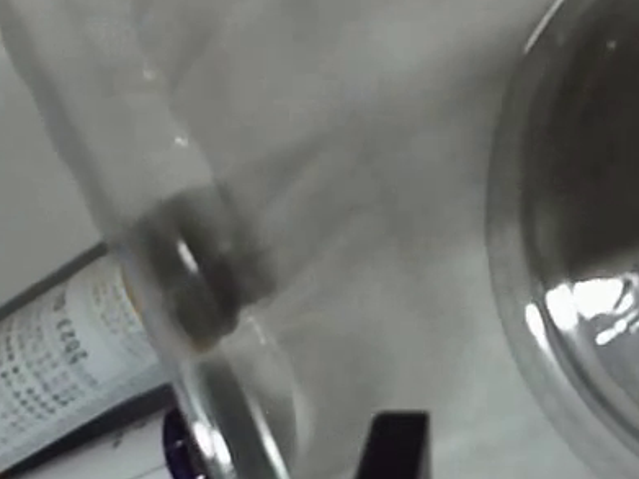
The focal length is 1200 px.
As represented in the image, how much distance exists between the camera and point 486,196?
214mm

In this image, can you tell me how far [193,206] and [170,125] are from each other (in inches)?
0.61

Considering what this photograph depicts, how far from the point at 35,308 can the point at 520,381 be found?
88mm

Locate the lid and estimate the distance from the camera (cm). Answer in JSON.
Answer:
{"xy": [612, 455], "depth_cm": 21.7}

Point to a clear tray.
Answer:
(23, 12)

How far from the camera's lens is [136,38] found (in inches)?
9.02

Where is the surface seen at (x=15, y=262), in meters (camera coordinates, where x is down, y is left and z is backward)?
(0.005, 0.058, -0.248)

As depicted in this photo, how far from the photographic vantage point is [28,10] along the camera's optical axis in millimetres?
234

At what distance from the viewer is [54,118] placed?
238 millimetres

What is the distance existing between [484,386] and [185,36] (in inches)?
3.28

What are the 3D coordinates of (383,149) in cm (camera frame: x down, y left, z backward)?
(-1.6, -1.2, -21.9)

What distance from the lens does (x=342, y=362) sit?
0.758ft

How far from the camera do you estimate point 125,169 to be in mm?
236

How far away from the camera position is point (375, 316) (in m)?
0.227

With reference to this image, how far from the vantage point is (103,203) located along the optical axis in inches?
9.35

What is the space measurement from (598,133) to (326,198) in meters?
0.052
